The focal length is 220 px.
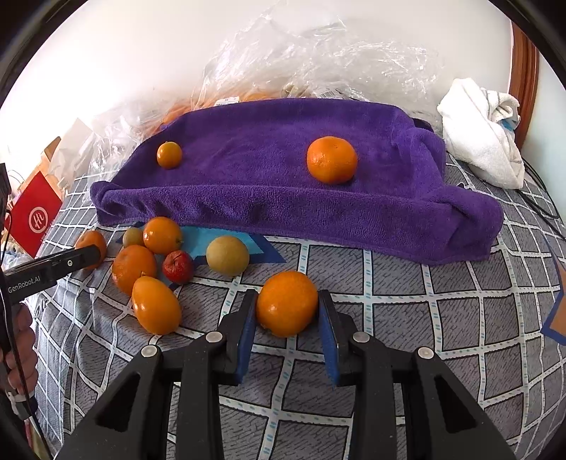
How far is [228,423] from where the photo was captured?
0.272 feet

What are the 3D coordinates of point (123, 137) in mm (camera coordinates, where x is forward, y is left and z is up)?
(283, 302, 191)

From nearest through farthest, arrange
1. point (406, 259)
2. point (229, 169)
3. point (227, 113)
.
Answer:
point (406, 259) < point (229, 169) < point (227, 113)

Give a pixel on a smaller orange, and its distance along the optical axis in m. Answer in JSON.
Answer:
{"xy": [286, 303], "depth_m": 0.100}

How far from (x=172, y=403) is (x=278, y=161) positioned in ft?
0.729

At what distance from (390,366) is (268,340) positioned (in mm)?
73

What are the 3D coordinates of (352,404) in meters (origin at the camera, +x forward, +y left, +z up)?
(0.085, -0.033, -0.083)

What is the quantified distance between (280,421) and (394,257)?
0.406 ft

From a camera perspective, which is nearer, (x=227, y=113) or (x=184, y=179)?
(x=184, y=179)

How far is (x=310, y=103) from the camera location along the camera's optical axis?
0.254 meters

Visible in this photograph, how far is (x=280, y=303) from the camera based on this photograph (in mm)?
100

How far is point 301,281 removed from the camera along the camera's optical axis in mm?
109

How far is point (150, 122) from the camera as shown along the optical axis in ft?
0.930

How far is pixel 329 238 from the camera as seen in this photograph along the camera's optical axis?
0.146 metres

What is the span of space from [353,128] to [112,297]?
32.4 centimetres

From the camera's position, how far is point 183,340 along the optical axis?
115mm

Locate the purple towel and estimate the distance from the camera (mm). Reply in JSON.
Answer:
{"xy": [283, 197], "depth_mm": 135}

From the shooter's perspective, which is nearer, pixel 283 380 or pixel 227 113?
pixel 283 380

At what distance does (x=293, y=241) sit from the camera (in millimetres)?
154
